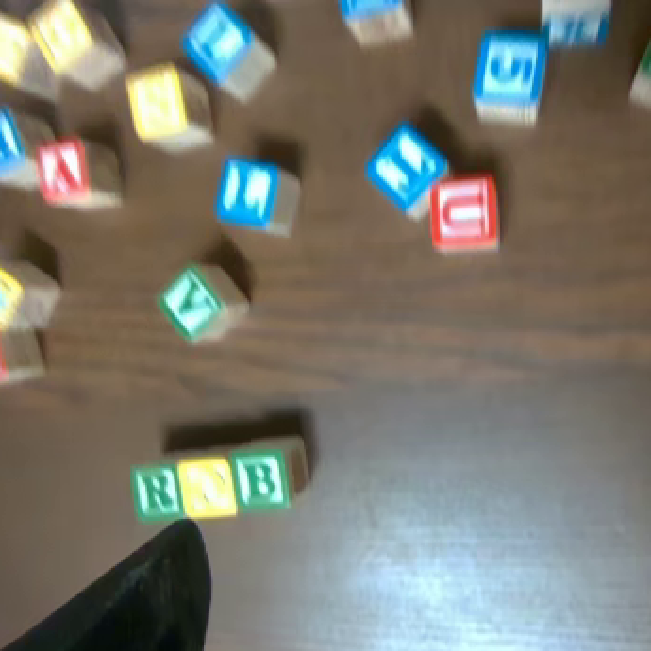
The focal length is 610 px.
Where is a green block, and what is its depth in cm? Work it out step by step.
Position in the image: (155, 478)
Edge pixels: (154, 467), (159, 519)
Size in the image = sqrt((159 - 154)^2 + (519 - 467)^2) = 52 px
Real size ≈ 2.9 cm
Depth = focal length * real size / size in the image = 610 * 2.9 / 52 = 34.0 cm
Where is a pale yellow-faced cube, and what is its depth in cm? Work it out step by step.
Position in the image: (166, 93)
Edge pixels: (132, 115), (208, 100)
Size in the image = sqrt((208 - 132)^2 + (115 - 100)^2) = 77 px
Real size ≈ 4.0 cm
Depth = focal length * real size / size in the image = 610 * 4.0 / 77 = 31.7 cm
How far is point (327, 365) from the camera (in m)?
0.34
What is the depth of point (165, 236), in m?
0.35
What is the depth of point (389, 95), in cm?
32.2
